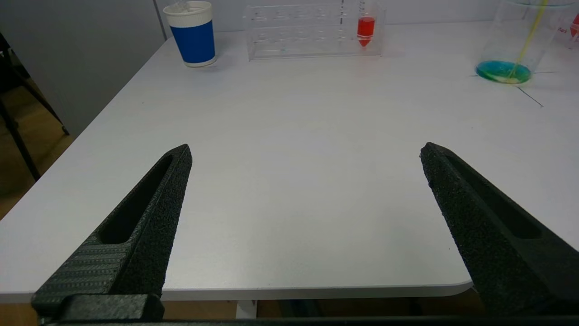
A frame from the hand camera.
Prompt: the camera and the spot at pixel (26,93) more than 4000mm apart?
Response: Nope.

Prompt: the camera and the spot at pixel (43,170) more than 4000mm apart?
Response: Nope.

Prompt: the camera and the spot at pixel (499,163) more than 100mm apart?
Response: Yep.

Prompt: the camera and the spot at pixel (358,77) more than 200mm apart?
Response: Yep.

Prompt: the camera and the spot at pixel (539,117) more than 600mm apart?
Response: Nope.

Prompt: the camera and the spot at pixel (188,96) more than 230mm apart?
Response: Yep.

